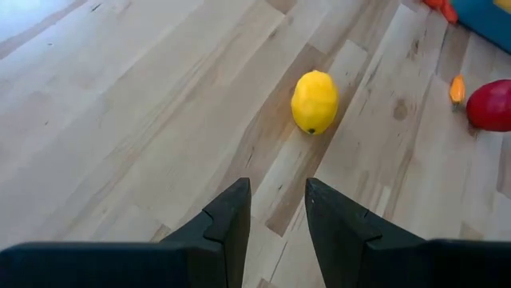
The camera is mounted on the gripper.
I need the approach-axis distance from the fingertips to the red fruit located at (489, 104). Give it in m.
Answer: 0.228 m.
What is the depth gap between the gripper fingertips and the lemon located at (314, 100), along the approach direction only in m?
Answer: 0.156 m.
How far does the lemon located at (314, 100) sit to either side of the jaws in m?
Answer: 0.046 m to the right.
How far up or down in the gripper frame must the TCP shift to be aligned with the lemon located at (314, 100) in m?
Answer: 0.011 m up.
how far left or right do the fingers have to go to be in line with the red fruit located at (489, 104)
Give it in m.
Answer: 0.283 m to the right.
